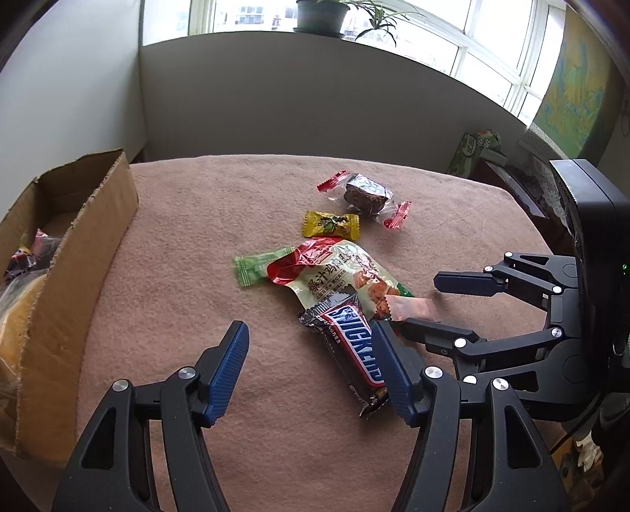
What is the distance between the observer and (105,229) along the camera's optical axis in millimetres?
136

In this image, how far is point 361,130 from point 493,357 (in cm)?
76.5

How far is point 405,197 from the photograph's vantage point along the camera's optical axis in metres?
0.275

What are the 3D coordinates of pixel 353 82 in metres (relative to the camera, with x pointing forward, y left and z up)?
(0.574, -0.114, 0.506)

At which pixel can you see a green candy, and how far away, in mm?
[256, 267], 172 mm

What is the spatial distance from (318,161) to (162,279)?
0.754 feet

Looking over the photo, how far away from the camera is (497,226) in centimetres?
28.9

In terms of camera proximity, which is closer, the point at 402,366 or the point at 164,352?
the point at 402,366

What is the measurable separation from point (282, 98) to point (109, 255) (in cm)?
62.9

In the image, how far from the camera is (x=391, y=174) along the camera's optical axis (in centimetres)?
31.0

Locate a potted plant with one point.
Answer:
[321, 14]

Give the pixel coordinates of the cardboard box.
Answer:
(59,284)

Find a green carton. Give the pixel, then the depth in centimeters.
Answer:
(471,151), 72.5 centimeters

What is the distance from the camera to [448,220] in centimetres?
26.5

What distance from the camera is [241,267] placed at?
6.77 inches

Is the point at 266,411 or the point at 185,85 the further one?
the point at 185,85

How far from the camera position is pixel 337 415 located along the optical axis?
116 mm

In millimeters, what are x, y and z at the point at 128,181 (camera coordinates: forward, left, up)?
(168, 171, 70)

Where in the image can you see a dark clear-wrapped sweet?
(364,196)

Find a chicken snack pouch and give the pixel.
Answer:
(339, 275)

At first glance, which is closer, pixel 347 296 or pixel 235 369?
pixel 235 369

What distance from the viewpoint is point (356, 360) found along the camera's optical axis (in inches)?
4.78

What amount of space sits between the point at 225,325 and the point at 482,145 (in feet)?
3.157
